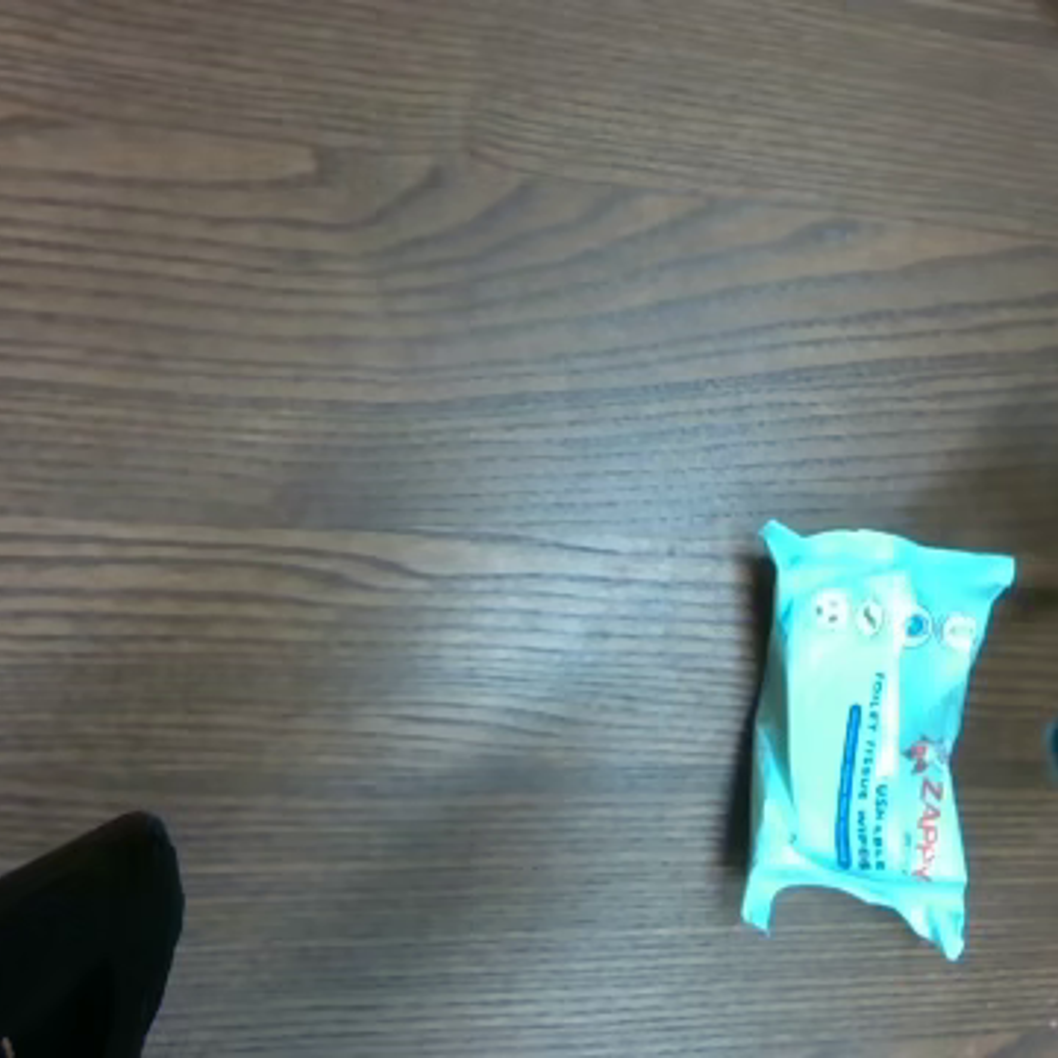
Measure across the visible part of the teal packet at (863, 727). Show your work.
True size ≈ 10.8 cm
Edge pixels: (842, 889), (890, 536)
Apparent size = √((890 - 842)² + (889 - 536)²) = 356 px
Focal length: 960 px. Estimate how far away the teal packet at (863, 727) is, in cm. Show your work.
Distance from the camera = focal length × true size / apparent size = 960 × 10.8 / 356 = 29.1 cm
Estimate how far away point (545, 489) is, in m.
0.30
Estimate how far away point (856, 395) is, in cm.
33.4
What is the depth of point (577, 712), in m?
0.30
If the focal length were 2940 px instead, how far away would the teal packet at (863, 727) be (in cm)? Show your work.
Distance from the camera = focal length × true size / apparent size = 2940 × 10.8 / 356 = 89.2 cm
